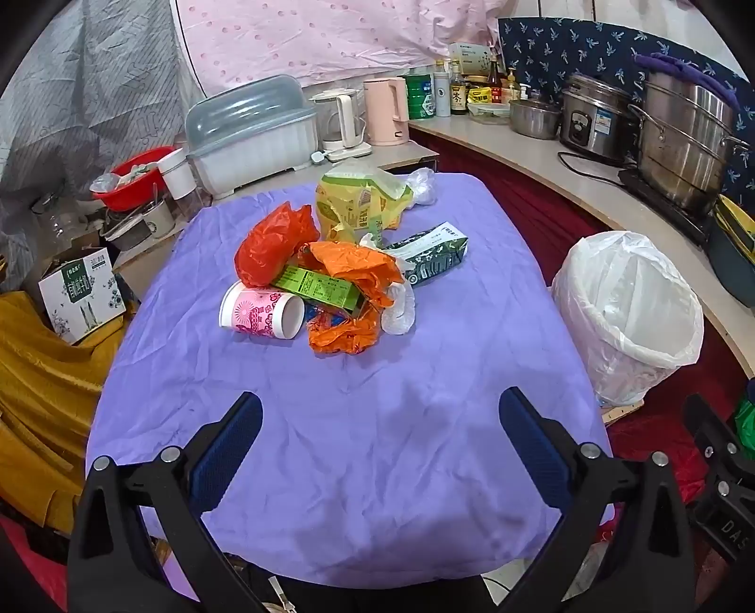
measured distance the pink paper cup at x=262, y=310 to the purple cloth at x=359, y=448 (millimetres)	175
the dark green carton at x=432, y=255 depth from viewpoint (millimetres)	352
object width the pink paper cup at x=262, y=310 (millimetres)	52
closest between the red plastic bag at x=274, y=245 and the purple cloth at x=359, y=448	purple cloth
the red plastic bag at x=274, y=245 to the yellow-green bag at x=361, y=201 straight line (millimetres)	105
